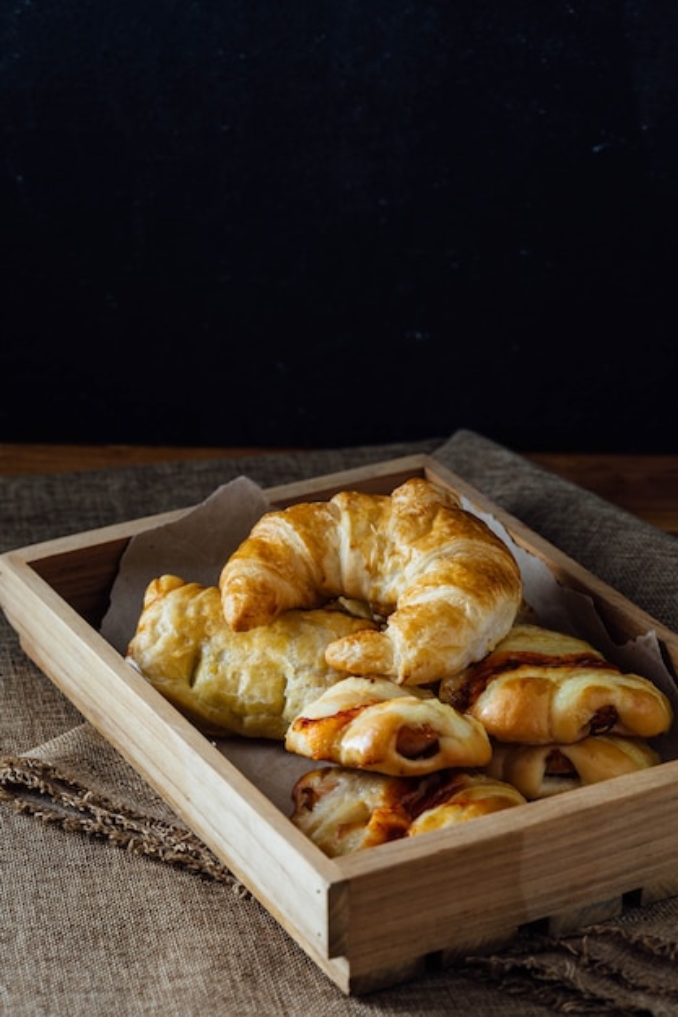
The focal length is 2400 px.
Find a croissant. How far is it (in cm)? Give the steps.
Pixel: (382, 572)
Edge pixels: (230, 559), (519, 598)
Span in the image = √((519 - 230)² + (598 - 559)²) = 292 px
Actual span ≈ 12.5 cm
Depth = focal length × actual span / span in the image = 2400 × 12.5 / 292 = 102.7 cm
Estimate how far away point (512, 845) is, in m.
0.889
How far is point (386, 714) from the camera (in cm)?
92.7
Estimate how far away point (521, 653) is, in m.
0.987
